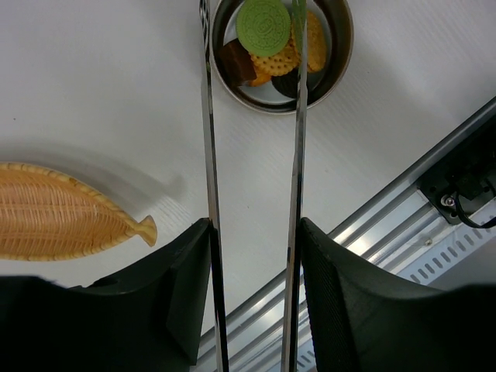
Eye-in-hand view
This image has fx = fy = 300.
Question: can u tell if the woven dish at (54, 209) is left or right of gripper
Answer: left

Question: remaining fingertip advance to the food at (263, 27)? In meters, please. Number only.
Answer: 0.161

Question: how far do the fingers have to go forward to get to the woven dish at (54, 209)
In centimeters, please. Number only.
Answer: 10.7

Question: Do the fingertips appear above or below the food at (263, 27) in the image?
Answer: below

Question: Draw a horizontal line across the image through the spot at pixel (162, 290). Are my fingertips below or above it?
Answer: above

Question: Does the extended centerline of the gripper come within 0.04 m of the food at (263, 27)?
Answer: yes

